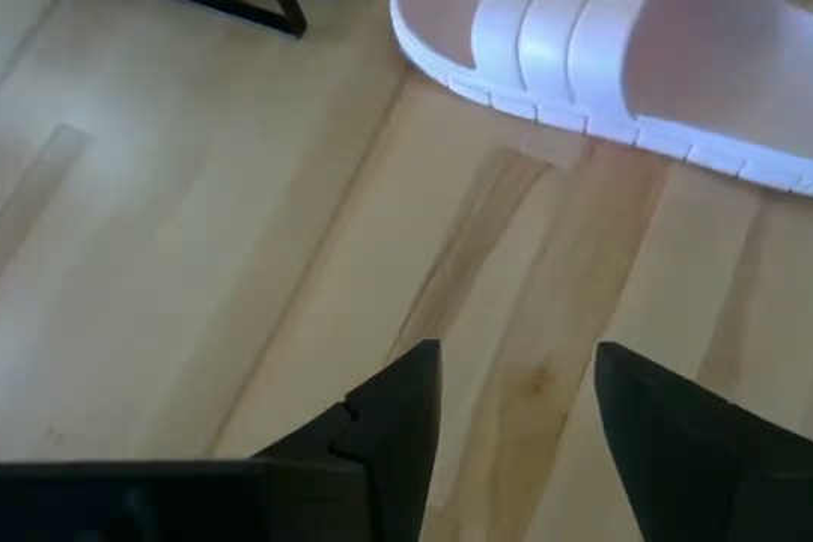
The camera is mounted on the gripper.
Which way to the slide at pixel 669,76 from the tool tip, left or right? right
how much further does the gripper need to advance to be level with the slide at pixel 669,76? ~15.7 cm
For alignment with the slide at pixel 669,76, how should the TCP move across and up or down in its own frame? 8.3 cm to the right, then 6.6 cm up
